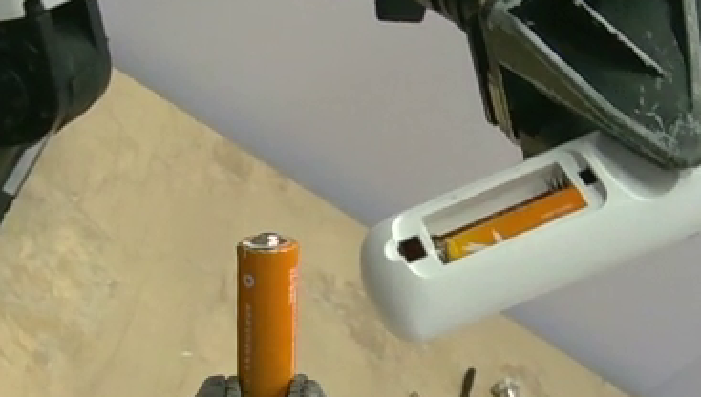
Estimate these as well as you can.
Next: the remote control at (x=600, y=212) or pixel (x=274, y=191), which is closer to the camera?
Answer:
remote control at (x=600, y=212)
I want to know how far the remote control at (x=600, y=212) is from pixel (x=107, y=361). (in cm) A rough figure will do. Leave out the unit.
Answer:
34
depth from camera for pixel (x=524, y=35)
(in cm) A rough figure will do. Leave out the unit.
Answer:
27
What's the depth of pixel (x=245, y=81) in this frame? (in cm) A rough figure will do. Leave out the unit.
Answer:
78
